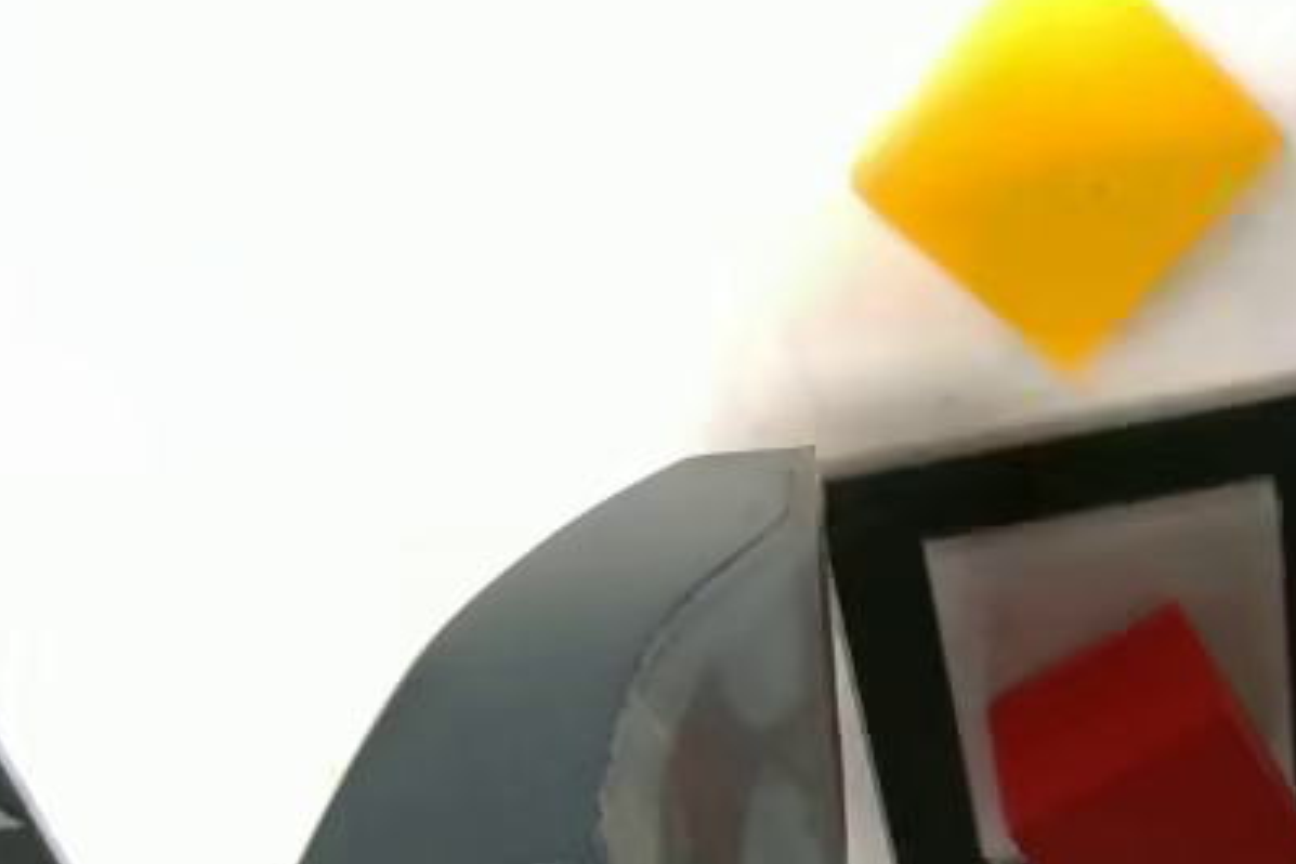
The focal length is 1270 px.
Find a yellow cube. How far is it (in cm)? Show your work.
Location: (1070, 147)
Opposite edges: (955, 276), (1175, 29)
Apparent size = √((1175 − 955)² + (276 − 29)²) = 331 px
Real size ≈ 3.9 cm
Distance = focal length × real size ÷ apparent size = 1270 × 3.9 ÷ 331 = 15.0 cm
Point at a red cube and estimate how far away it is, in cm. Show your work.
Location: (1151, 807)
Opposite edges: (1030, 861), (1262, 738)
Apparent size = √((1262 − 1030)² + (861 − 738)²) = 263 px
Real size ≈ 4.2 cm
Distance = focal length × real size ÷ apparent size = 1270 × 4.2 ÷ 263 = 20.3 cm
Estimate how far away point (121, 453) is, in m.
0.22
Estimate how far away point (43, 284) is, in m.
0.21
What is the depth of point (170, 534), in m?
0.23
